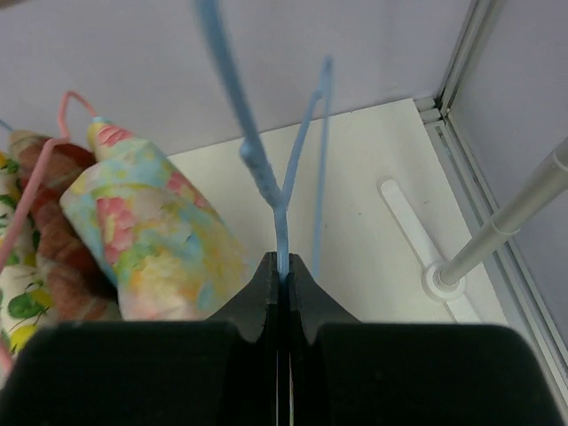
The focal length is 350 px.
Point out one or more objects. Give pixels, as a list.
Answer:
- blue hanger (257,160)

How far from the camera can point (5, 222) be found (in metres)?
0.246

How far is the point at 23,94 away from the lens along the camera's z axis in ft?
1.636

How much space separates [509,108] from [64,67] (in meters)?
0.645

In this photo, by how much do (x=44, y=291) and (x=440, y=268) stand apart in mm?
475

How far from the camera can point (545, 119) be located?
1.488ft

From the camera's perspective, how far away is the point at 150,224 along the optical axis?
232 mm

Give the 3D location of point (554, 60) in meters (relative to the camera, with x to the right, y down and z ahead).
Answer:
(0.326, -0.190, 0.420)

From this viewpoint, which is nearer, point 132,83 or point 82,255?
point 82,255

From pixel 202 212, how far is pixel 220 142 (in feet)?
1.476

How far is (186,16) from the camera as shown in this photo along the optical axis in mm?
442

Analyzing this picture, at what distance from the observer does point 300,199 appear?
61.6cm

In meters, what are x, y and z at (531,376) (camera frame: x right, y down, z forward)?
(0.022, 0.014, 0.031)

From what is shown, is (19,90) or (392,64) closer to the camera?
(19,90)

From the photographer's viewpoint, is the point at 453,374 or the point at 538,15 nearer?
the point at 453,374

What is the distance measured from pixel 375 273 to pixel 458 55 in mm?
393

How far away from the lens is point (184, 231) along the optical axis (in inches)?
9.46

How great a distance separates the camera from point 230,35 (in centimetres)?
48.0
